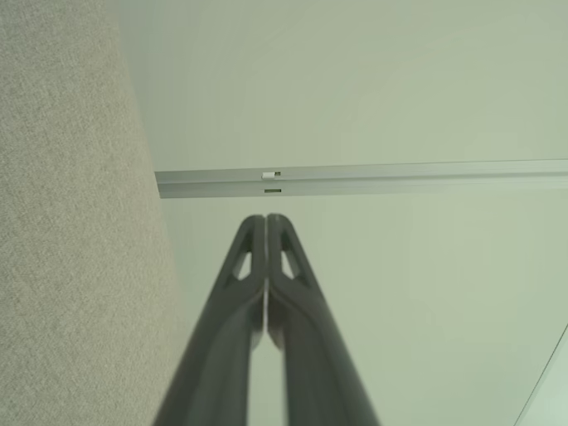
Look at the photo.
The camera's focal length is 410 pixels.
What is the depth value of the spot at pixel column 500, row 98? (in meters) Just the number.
0.732
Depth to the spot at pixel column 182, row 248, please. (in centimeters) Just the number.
91.8
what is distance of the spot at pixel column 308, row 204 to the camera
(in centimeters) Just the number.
86.0
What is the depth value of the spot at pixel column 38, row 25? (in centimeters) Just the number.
22.2
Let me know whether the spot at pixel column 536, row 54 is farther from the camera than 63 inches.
No
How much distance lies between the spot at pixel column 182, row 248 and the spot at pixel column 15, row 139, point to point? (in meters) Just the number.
0.733
